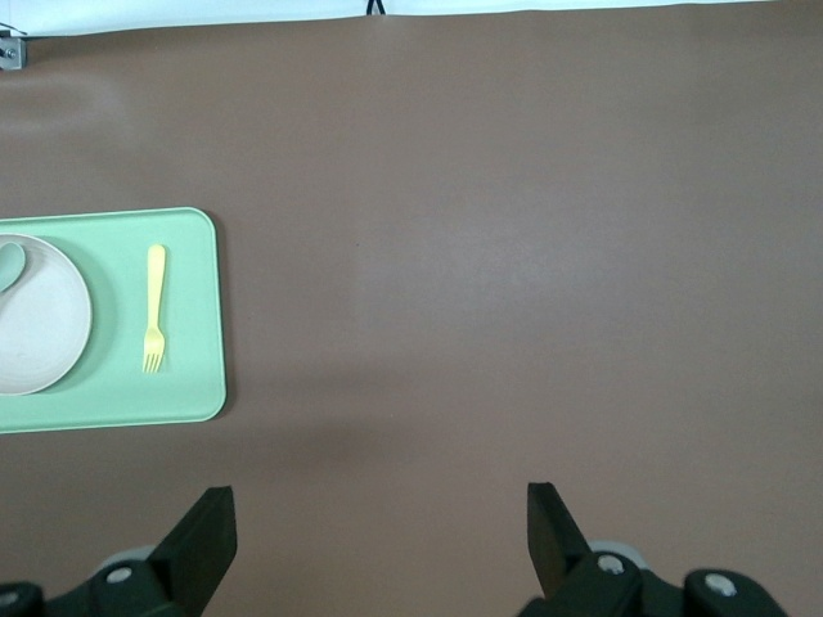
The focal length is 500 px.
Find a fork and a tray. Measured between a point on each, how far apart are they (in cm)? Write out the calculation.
Fork: at (152, 341), depth: about 61.8 cm
Tray: at (107, 391), depth: about 61.9 cm
Offset in the image plane: about 8.6 cm
Depth offset = 61.9 - 61.8 = 0.1 cm
Distance = sqrt(offset in the image plane^2 + depth offset^2) = sqrt(8.6^2 + 0.1^2) = 8.6 cm
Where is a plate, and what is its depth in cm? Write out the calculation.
Pixel: (46, 307)
Opposite edges: (45, 242), (45, 387)
Apparent span = 387 - 242 = 145 px
Physical span: about 18.1 cm
Distance from the camera = focal length * physical span / apparent span = 500 * 18.1 / 145 = 62.4 cm
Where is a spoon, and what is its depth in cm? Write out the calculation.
Pixel: (13, 256)
Opposite edges: (12, 243), (12, 283)
Apparent span = 283 - 243 = 40 px
Physical span: about 4.9 cm
Distance from the camera = focal length * physical span / apparent span = 500 * 4.9 / 40 = 61.2 cm
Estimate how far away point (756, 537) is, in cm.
61.5
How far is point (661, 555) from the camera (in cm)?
61.6
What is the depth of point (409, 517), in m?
0.619
